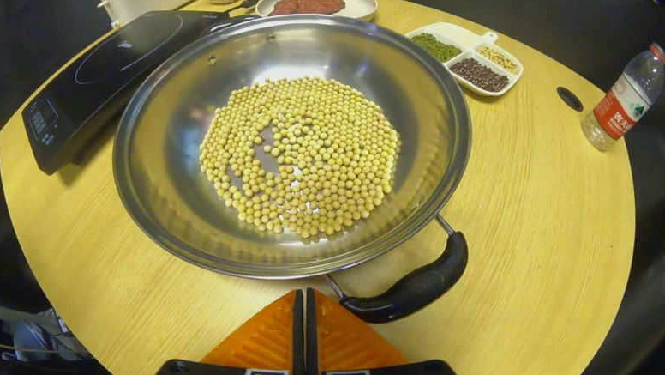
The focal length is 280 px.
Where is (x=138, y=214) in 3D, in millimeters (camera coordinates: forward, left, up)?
(143, 122, -21)

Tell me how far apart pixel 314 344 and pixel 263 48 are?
0.282 metres

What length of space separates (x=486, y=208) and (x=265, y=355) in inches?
8.61

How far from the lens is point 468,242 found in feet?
0.676

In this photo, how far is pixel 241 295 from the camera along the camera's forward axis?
0.608 feet

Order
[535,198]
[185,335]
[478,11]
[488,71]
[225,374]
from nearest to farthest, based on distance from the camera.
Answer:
[225,374], [185,335], [535,198], [488,71], [478,11]

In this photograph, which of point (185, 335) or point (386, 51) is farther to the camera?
point (386, 51)

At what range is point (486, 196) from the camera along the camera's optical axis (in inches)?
8.91

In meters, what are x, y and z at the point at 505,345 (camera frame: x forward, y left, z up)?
(0.159, -0.148, -0.148)

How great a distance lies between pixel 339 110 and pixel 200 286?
0.688 feet

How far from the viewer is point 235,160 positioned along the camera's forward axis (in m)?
0.220

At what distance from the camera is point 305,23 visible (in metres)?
0.230

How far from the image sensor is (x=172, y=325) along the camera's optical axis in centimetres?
16.8

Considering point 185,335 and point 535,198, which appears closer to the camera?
point 185,335

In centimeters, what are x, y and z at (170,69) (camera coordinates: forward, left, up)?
(20.2, 14.8, 12.4)

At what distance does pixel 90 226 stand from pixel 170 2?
592 mm

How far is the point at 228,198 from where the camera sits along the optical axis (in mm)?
204

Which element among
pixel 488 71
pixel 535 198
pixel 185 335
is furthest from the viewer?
pixel 488 71

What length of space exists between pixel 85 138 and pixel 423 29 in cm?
49.0

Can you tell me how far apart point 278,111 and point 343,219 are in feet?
0.420

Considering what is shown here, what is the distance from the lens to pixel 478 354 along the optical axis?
159 mm

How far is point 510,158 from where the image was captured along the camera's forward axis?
0.247 metres

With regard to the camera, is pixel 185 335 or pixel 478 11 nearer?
pixel 185 335
